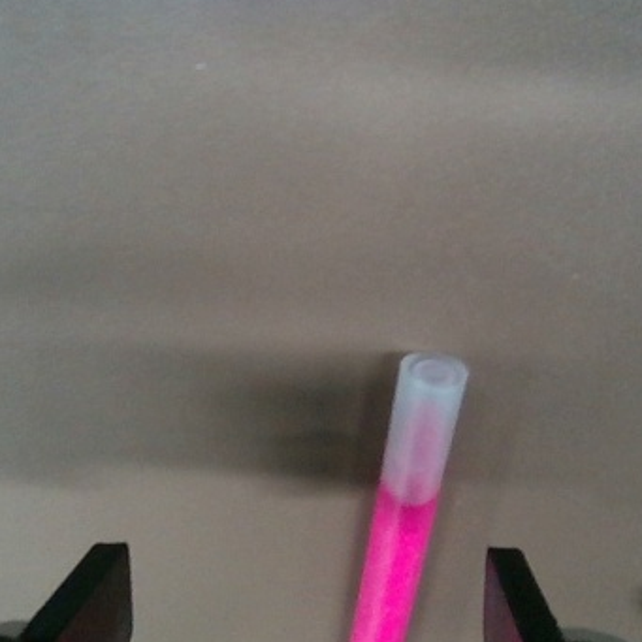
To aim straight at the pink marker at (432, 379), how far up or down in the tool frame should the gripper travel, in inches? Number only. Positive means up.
1.9
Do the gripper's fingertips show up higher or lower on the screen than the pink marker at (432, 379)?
lower
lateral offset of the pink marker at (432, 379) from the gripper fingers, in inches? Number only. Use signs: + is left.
-1.1
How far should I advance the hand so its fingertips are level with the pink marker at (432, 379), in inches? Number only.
0.3
